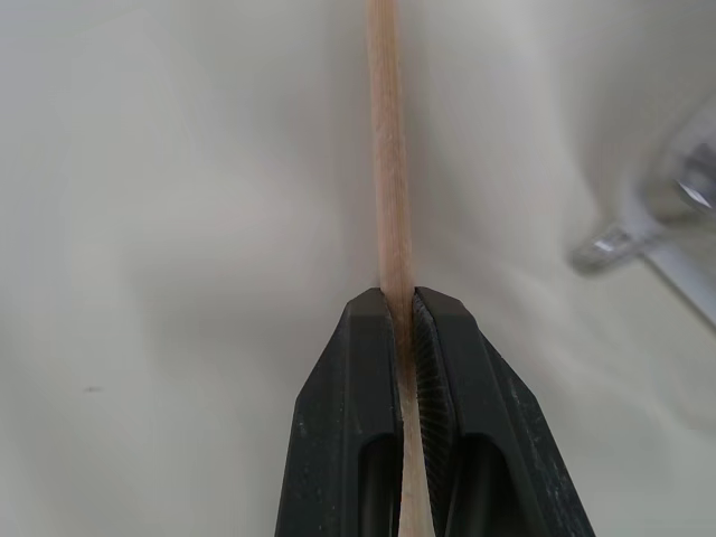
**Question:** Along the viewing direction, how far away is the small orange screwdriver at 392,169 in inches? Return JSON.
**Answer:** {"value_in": null}

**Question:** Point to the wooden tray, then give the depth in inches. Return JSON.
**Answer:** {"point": null, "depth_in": null}

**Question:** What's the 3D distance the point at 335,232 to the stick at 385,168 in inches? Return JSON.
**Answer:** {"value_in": 0.8}

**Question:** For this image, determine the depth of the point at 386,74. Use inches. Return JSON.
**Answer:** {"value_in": 3.7}

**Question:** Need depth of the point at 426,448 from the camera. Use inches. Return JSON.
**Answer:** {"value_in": 3.0}

